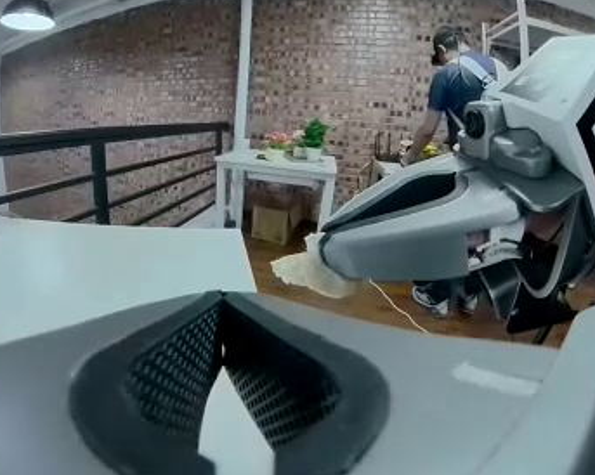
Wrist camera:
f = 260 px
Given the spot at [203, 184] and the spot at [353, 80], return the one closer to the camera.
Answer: the spot at [353, 80]
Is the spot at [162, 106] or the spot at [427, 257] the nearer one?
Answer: the spot at [427, 257]
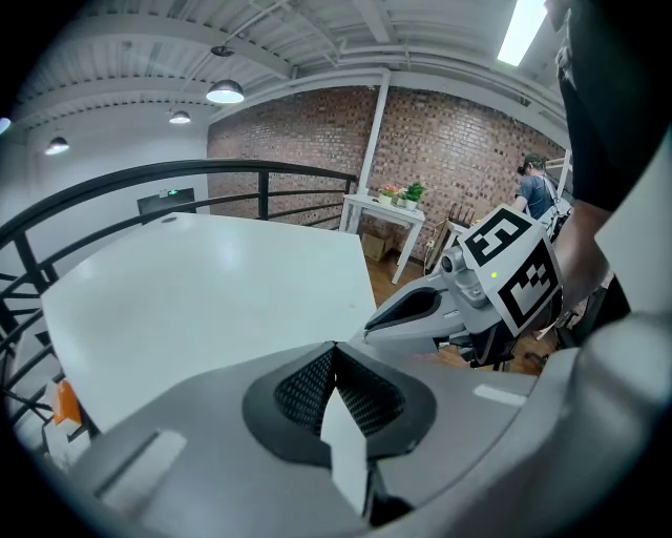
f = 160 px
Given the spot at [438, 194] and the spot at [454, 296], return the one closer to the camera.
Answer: the spot at [454, 296]
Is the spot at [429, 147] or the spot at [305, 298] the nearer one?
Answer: the spot at [305, 298]
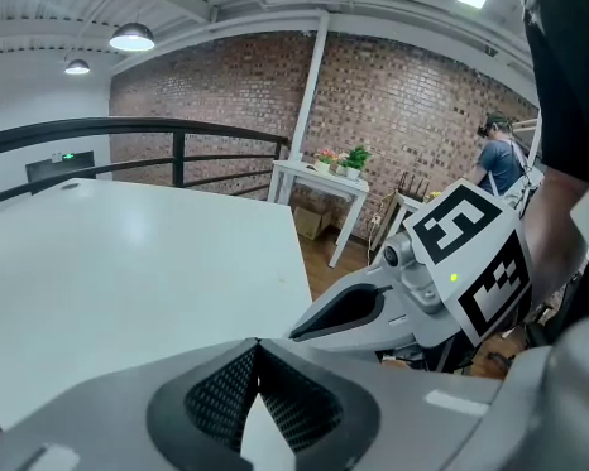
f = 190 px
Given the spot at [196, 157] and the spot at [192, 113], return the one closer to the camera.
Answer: the spot at [196, 157]
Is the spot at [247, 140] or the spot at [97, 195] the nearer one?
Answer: the spot at [97, 195]
